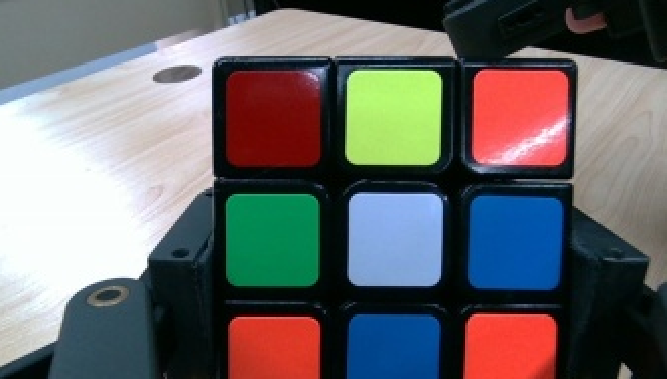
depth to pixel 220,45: 20.4 inches.
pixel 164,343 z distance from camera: 2.7 inches.
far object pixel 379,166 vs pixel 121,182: Pixel 121,182.
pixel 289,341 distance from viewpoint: 2.9 inches.
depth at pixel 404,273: 2.9 inches.
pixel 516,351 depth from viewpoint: 2.9 inches.
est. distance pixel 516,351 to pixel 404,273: 0.9 inches.
